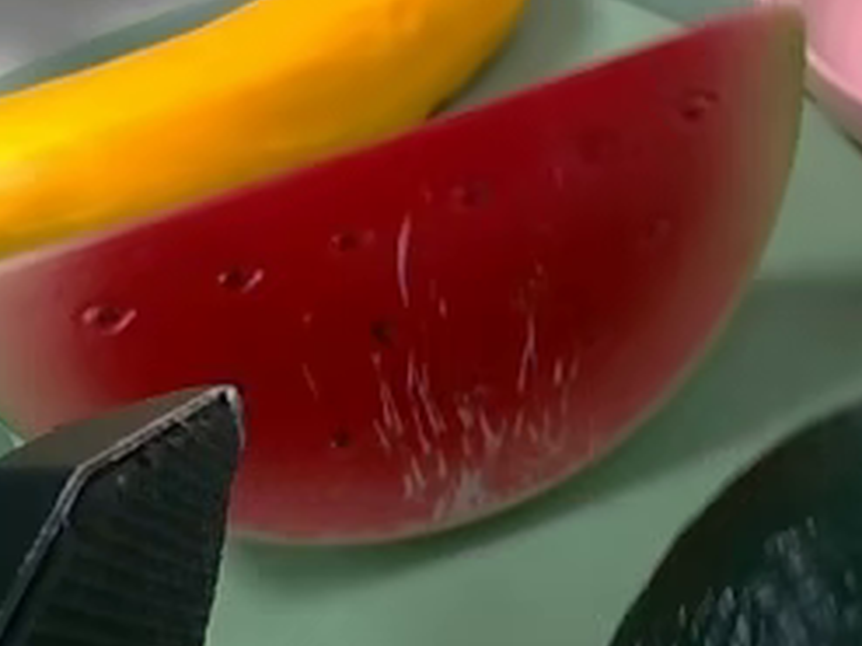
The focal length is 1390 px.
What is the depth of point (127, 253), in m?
0.177
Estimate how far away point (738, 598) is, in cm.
13.6
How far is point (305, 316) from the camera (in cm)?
18.3
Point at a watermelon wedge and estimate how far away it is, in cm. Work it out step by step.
Pixel: (448, 309)
Edge pixels: (350, 154), (471, 518)
Span in the image = √((471 − 350)² + (518 − 154)²) = 384 px
True span ≈ 5.5 cm
Depth = focal length × true span ÷ span in the image = 1390 × 5.5 ÷ 384 = 19.9 cm
